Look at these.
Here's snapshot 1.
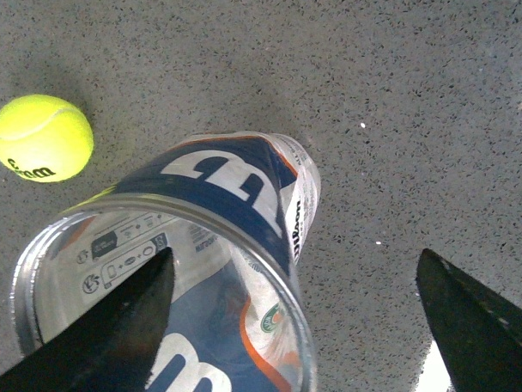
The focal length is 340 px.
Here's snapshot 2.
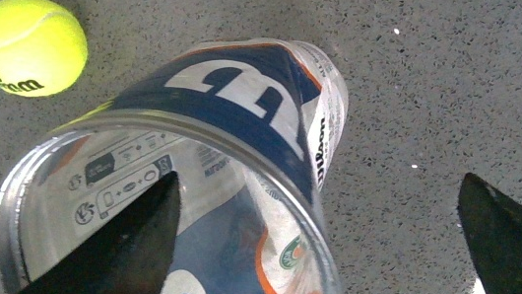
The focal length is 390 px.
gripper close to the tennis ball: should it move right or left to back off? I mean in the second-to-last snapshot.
right

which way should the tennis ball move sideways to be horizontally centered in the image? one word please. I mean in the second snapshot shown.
right

